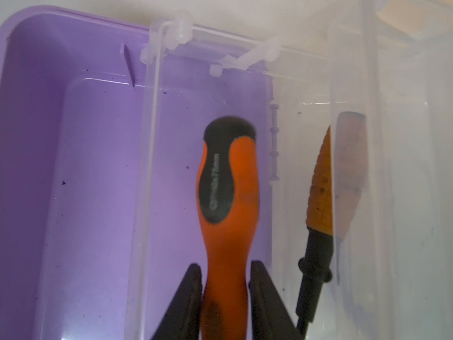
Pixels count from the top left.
- Which of the amber handle seen at (x=323, y=187) or the orange-and-black screwdriver seen at (x=227, y=177) does not have the other one to its right, from the camera's view?
= the amber handle
- Would a block dropped immediately to the image-right of the orange-and-black screwdriver seen at (x=227, y=177) crowd the space between the orange-and-black screwdriver seen at (x=227, y=177) and the amber handle seen at (x=323, y=187)?
= yes
